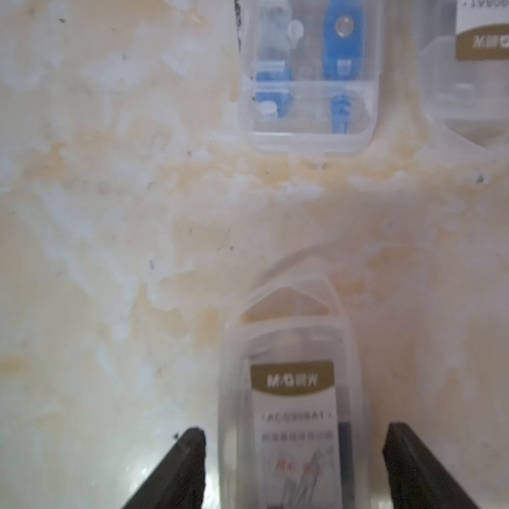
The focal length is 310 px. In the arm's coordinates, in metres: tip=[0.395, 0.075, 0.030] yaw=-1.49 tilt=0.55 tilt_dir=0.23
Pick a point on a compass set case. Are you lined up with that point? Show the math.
Compass set case: at (293, 384)
Going straight down, the gripper lands at: (293, 456)
Gap right in the picture ≈ 0.000 m
Gap up in the picture ≈ 0.022 m
Picture right, in the arm's axes = (cos(yaw), sin(yaw)) = (cos(-1.49), sin(-1.49)) = (0.081, -0.997)
Picture up, in the arm's axes = (-sin(yaw), cos(yaw)) = (0.997, 0.081)
Move = gap right × picture right + gap up × picture up = 0.000 × (0.081, -0.997) + 0.022 × (0.997, 0.081) = (0.022, 0.002) m
Target = tip + move = (0.395, 0.075) + (0.022, 0.002) = (0.417, 0.077) m
Length of the move = √(0.022² + 0.002²) = 0.022 m
Lined up (within 0.02 m)? 0.022 ≥ 0.02, so no
